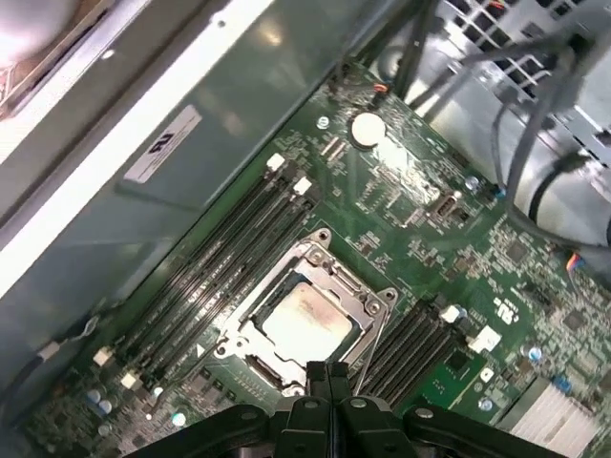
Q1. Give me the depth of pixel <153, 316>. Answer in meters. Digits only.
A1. 0.23

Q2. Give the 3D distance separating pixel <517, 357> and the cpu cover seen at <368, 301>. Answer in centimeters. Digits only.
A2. 11

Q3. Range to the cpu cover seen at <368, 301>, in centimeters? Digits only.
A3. 23

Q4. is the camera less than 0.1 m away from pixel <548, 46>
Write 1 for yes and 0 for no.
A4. 0

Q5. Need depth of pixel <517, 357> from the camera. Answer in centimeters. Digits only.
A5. 24

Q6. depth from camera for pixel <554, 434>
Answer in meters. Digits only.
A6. 0.23

